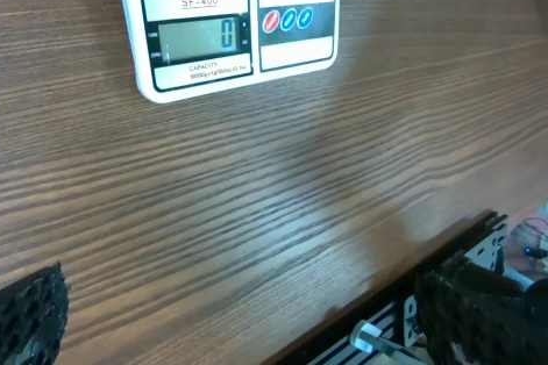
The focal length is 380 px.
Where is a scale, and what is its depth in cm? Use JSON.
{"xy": [230, 8], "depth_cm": 21.9}
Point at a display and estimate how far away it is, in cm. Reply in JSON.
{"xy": [197, 38], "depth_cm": 21.3}
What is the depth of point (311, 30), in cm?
25.9
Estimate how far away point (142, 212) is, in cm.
23.4
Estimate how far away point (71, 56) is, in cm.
19.6
